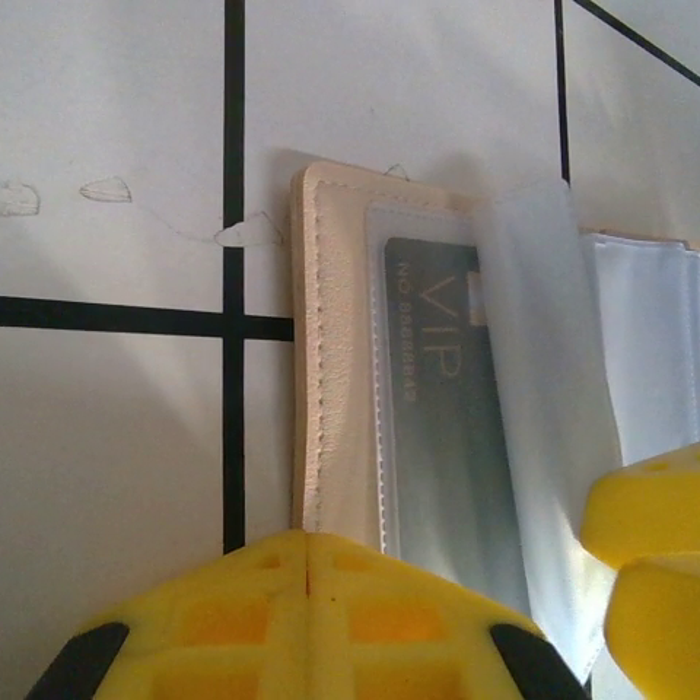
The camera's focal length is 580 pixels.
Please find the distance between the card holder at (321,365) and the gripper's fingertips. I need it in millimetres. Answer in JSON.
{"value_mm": 32}
